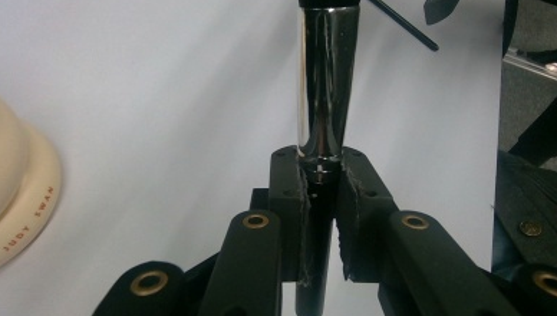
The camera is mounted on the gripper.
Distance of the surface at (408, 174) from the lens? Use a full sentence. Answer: The surface at (408, 174) appears at a camera distance of 227mm.
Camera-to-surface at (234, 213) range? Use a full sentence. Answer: The surface at (234, 213) sits 206mm from the camera.
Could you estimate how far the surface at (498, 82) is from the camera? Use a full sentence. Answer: The surface at (498, 82) is at a depth of 274mm.
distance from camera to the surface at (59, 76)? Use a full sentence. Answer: The estimated depth of the surface at (59, 76) from the camera is 242mm.
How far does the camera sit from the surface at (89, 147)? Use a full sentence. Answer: From where the picture was taken, the surface at (89, 147) is about 218mm away.
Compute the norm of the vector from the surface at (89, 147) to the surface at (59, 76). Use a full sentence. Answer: The surface at (89, 147) and the surface at (59, 76) are 71mm apart.
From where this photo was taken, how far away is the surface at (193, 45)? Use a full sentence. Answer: From where the picture was taken, the surface at (193, 45) is about 266mm away.
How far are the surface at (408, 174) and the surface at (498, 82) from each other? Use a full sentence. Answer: As the crow flies, the surface at (408, 174) to the surface at (498, 82) is 141mm.
